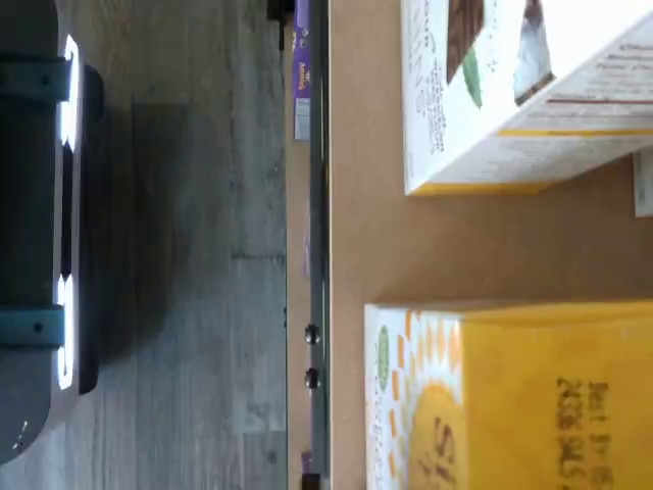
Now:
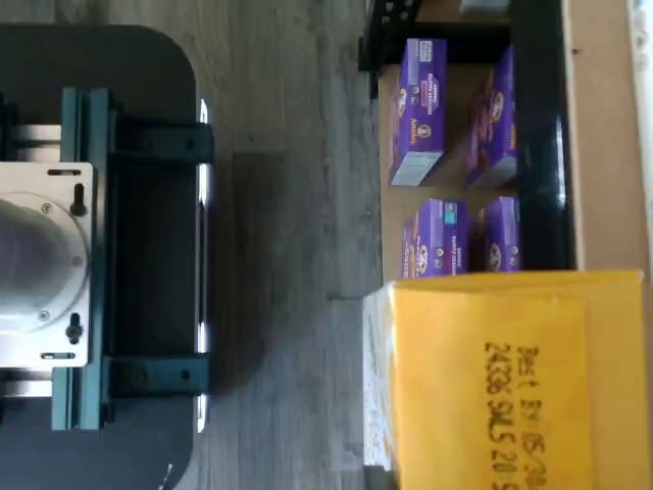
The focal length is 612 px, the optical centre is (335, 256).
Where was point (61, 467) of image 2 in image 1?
out of view
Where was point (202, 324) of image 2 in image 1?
[69, 276]
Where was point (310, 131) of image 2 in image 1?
[216, 82]
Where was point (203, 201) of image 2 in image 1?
[69, 143]
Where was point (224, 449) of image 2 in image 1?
[121, 413]
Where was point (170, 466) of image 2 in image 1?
[26, 423]
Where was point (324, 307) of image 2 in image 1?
[229, 267]
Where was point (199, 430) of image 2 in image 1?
[62, 388]
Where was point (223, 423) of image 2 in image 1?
[121, 387]
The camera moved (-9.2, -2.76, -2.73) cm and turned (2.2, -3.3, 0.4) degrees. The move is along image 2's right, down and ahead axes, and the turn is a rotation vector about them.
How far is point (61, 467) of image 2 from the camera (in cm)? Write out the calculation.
Match in image 1: out of view, so can't triangulate
Estimated depth ≈ 62.3 cm
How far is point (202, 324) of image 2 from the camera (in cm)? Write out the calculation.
Match in image 1: (69, 276)
Lens distortion: small
Without the rotation = (69, 276) rotated by (-2.2, 3.3, -0.4) degrees = (110, 301)
Parallax in x = 110 - 202 = -92 px
Pixels from centre = 110 - 335 = -225 px
Depth = (focal length * move right - pixels from centre * move ahead) / parallax = (612 * (-9.2) - (-225) * (-2.73)) / (-92) = (-5630.4 - 614.25) / (-92) = -6244.65 / (-92) = 67.9 cm
